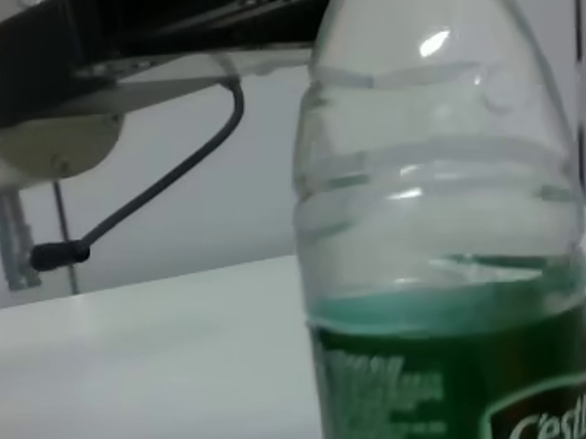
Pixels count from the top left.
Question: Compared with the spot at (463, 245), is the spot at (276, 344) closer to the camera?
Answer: no

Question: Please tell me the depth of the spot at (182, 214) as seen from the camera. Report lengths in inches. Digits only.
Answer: 30.6

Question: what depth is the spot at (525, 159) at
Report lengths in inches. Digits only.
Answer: 8.4

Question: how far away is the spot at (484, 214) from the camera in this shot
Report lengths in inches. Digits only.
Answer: 8.3

